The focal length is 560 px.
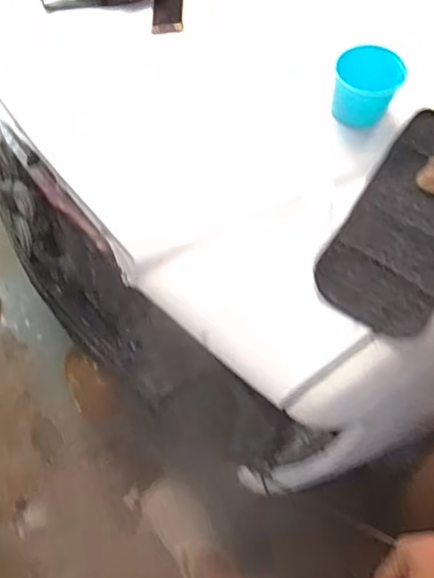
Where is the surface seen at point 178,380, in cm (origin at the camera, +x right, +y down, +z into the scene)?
(-8.6, 18.2, 119.5)

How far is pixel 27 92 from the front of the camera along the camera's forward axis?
1158mm

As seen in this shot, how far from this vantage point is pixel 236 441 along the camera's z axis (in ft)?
3.676

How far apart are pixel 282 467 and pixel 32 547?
0.726 metres

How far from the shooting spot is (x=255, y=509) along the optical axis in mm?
1155

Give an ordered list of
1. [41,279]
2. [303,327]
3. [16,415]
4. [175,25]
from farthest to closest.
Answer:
[16,415] > [41,279] > [175,25] > [303,327]

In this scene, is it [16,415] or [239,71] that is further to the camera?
[16,415]

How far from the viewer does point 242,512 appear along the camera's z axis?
3.822 feet

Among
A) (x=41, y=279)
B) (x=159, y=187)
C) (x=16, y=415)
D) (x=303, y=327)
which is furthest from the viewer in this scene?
(x=16, y=415)

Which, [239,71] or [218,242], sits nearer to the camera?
[218,242]

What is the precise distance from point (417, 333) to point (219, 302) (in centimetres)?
31.3

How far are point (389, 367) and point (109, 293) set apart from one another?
55.2 cm

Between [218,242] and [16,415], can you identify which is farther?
[16,415]

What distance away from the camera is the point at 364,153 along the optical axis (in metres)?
1.010

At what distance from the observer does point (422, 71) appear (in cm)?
113.5

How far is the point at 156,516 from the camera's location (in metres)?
1.383

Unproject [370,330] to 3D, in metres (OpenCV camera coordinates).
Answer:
(0.236, 0.058, 0.922)

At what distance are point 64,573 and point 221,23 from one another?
1.322 m

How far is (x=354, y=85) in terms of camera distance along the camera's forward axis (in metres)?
0.972

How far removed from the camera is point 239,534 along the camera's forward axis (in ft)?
3.815

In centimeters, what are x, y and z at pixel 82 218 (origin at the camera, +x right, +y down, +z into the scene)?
(-25.8, -13.6, 103.0)

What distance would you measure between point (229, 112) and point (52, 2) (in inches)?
23.78

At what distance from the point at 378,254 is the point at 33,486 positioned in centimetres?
106.2
